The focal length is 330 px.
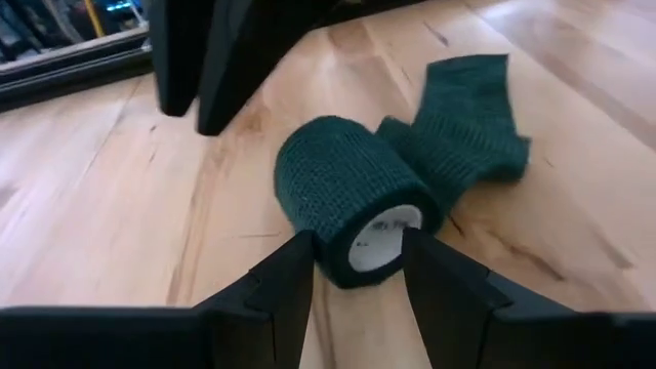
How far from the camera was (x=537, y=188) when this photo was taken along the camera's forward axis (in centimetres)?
14.7

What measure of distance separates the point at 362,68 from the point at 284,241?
165mm

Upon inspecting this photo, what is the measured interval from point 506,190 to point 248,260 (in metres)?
0.122

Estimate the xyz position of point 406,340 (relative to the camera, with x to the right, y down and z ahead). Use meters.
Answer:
(0.026, 0.053, 0.115)

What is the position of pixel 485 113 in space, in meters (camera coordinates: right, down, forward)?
(0.086, -0.041, 0.183)

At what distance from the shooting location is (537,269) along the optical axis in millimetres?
122

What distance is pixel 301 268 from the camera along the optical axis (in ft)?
0.261

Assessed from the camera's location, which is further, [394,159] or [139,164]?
[139,164]

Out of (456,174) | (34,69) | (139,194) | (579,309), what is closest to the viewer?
(579,309)

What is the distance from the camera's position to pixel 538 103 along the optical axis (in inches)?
7.36

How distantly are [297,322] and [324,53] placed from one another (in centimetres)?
26.6

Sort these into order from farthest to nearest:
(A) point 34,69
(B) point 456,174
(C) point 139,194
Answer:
(A) point 34,69 > (C) point 139,194 > (B) point 456,174

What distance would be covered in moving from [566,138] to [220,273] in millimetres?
180

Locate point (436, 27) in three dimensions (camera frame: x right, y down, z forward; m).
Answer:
(0.092, -0.139, 0.287)

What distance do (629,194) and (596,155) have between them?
0.98 inches

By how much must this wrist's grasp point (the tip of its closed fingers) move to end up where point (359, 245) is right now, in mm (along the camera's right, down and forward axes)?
(0, 1, 5)

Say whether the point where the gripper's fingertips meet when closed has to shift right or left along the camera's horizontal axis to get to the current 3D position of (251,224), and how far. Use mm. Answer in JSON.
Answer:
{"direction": "left", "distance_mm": 50}

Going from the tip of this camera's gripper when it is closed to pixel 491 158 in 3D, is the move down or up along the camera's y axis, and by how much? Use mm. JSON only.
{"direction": "up", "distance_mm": 32}

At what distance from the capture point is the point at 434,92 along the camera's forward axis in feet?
0.679

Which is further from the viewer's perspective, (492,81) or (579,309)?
(492,81)

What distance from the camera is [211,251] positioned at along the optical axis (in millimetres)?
161

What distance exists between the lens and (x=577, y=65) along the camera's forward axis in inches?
8.07

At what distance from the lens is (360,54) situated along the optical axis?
0.278 m

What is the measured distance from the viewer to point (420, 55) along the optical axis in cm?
25.6

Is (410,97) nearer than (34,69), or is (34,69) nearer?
(410,97)

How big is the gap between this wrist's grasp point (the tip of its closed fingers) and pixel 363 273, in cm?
1.9

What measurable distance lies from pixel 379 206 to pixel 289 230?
65mm
